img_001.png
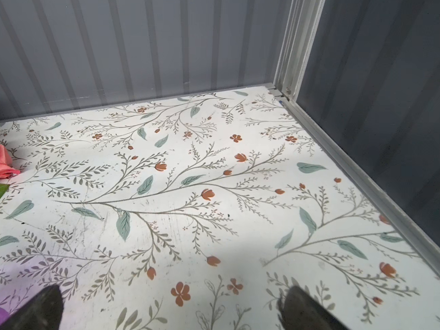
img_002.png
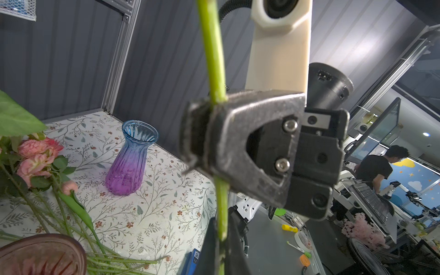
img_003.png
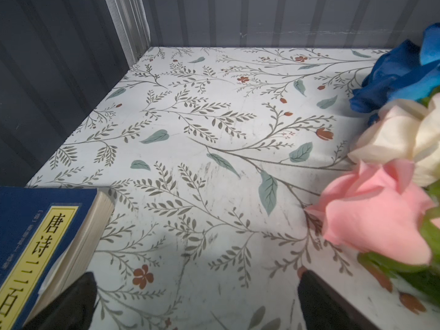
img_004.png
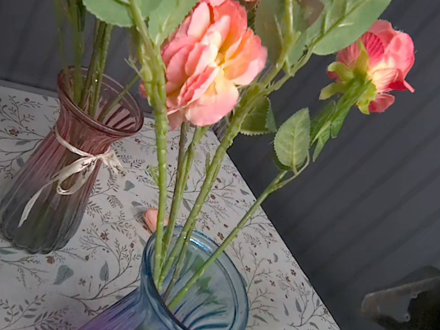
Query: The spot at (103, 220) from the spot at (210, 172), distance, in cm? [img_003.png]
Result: ~10cm
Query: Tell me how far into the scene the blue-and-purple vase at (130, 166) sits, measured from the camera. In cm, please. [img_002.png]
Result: ~46cm
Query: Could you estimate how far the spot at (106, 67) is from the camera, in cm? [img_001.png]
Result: ~39cm
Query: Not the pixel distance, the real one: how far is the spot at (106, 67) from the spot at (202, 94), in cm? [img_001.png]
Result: ~18cm
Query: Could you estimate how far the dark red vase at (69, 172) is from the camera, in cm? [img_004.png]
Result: ~39cm
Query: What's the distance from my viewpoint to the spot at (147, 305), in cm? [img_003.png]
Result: ~13cm
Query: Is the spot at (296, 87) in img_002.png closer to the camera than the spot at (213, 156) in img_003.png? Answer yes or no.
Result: yes
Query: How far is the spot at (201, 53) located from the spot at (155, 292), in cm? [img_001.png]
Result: ~38cm
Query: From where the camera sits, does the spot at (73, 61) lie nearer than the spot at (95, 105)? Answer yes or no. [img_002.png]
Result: yes
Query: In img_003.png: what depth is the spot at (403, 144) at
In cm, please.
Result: ~15cm
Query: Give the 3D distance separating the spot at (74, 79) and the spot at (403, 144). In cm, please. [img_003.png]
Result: ~39cm
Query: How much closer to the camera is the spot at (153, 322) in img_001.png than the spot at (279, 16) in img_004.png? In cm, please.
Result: 4cm
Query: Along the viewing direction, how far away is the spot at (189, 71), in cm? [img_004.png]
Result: ~20cm
